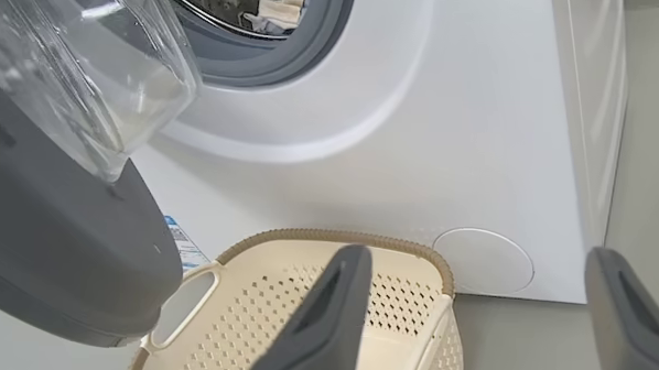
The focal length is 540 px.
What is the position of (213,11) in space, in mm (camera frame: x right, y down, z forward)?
(-118, -182, 604)

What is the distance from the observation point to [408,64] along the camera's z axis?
411mm

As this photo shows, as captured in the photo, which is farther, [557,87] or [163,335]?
[163,335]

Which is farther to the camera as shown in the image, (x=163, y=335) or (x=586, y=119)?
(x=163, y=335)

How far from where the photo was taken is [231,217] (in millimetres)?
661

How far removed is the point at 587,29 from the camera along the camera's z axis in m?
0.411

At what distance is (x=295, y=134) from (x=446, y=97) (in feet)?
0.590

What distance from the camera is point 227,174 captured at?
602 millimetres

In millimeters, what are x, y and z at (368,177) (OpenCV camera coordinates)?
(37, -6, 506)

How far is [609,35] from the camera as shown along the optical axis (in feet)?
1.712

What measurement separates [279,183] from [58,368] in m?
0.440

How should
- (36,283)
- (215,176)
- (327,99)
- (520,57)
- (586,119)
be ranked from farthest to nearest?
(215,176), (327,99), (586,119), (520,57), (36,283)

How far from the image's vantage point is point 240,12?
0.617 metres

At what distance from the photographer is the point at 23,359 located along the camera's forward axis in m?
0.842

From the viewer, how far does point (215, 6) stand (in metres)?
0.613

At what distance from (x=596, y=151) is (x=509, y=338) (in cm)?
20.5

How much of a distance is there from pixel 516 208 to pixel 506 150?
0.208 feet

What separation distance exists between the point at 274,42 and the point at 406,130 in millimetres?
151

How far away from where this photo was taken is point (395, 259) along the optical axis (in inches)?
20.38

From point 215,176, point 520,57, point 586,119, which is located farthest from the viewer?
point 215,176

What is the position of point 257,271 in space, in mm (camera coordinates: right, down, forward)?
(-74, 93, 617)

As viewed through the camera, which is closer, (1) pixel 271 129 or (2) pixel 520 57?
(2) pixel 520 57

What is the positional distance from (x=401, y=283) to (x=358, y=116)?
0.565 ft
